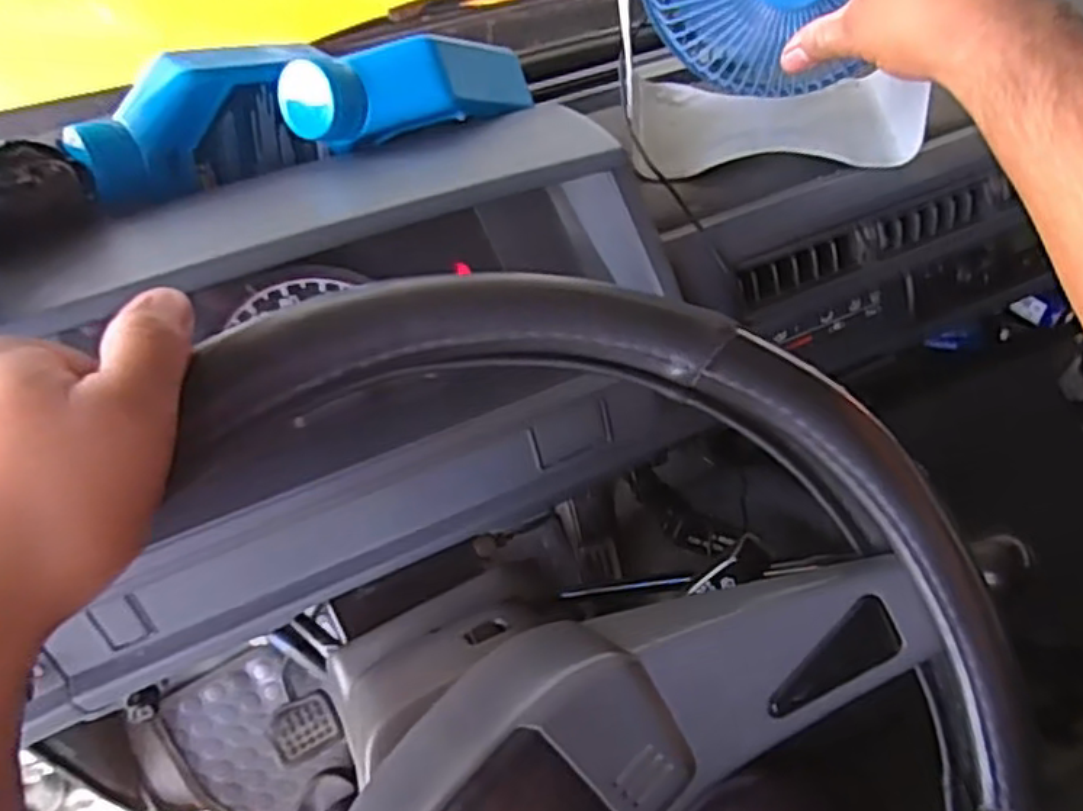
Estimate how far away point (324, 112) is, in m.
0.445
